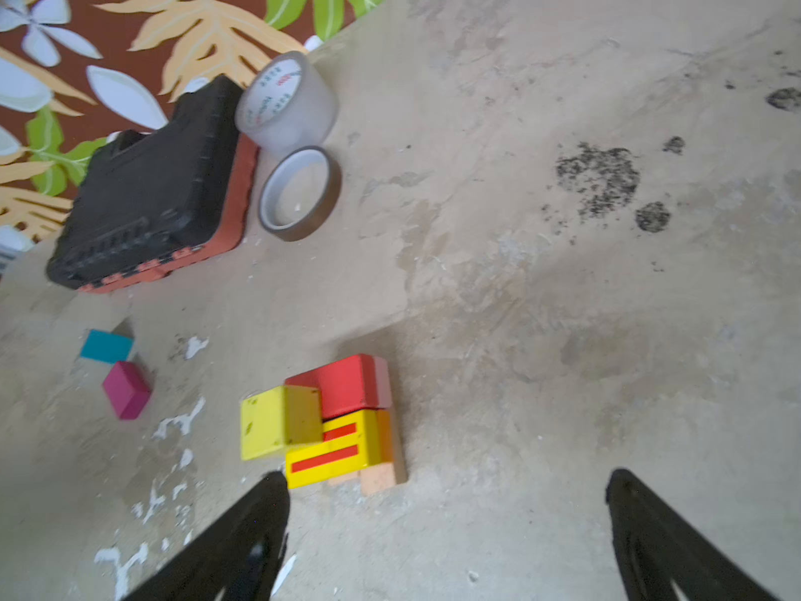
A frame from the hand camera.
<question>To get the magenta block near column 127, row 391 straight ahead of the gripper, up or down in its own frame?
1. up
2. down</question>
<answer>2. down</answer>
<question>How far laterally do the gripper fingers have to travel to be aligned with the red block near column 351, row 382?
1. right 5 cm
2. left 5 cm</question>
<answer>2. left 5 cm</answer>
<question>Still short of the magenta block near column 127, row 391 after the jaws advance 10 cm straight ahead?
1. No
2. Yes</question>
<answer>2. Yes</answer>
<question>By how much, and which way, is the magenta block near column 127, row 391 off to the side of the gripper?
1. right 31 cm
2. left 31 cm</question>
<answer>2. left 31 cm</answer>
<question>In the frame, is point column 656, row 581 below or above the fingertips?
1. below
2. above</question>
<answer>1. below</answer>
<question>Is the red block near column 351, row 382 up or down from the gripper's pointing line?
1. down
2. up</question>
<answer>1. down</answer>
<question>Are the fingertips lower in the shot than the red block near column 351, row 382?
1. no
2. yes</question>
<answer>2. yes</answer>
